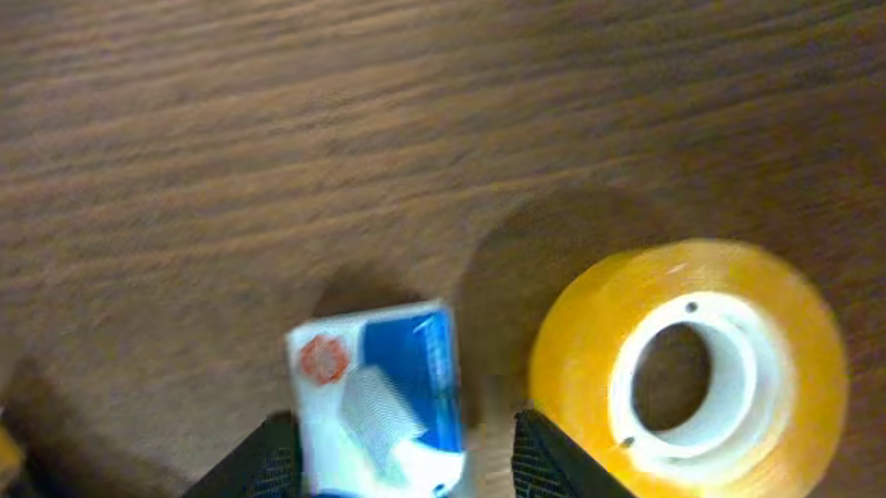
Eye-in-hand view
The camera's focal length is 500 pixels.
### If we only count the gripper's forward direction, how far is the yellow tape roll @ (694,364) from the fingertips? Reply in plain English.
About 0.7 in, forward only.

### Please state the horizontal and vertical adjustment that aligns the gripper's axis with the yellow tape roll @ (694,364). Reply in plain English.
That's 2.5 in to the right and 0.1 in up.

